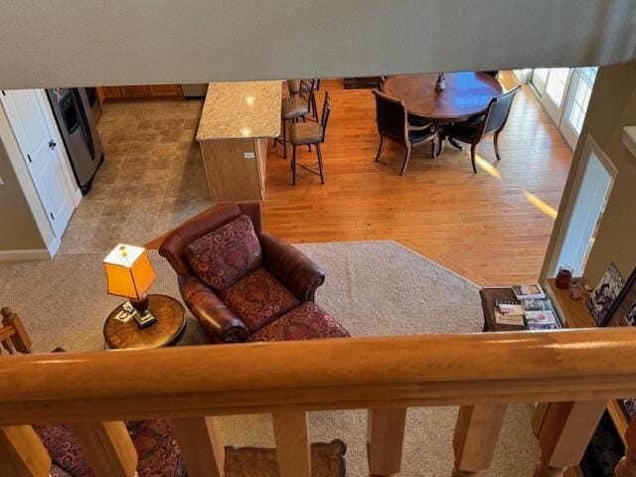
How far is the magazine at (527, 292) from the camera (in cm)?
414.5
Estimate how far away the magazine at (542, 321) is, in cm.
390.8
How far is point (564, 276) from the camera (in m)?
3.963
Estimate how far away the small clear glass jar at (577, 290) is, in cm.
387.5
